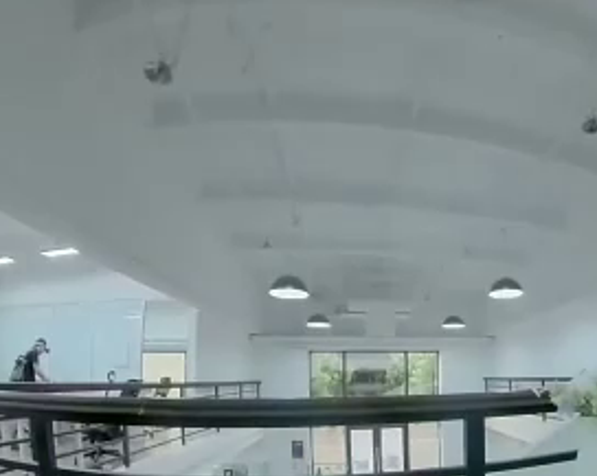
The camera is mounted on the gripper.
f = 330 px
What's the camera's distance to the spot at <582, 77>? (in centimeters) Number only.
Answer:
232.8
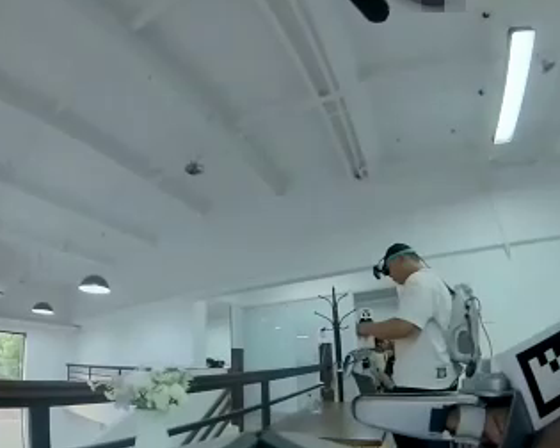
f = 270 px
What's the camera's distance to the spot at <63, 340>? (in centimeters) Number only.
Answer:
487.7
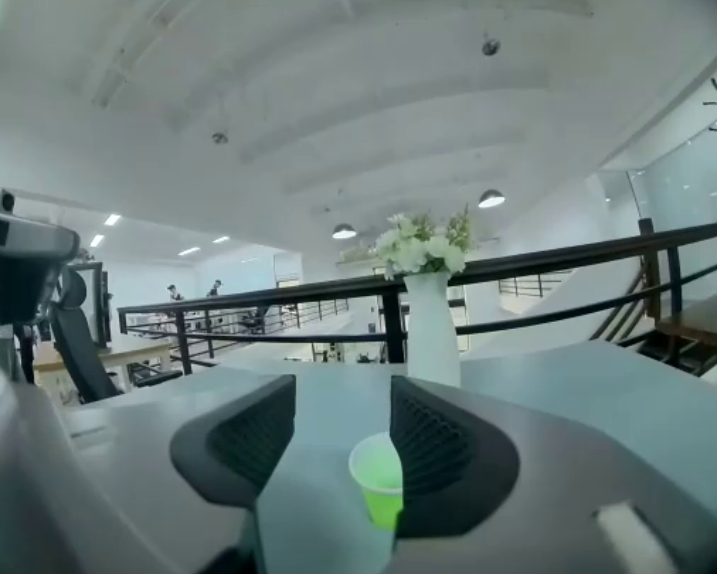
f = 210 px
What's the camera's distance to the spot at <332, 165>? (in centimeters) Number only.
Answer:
408.9
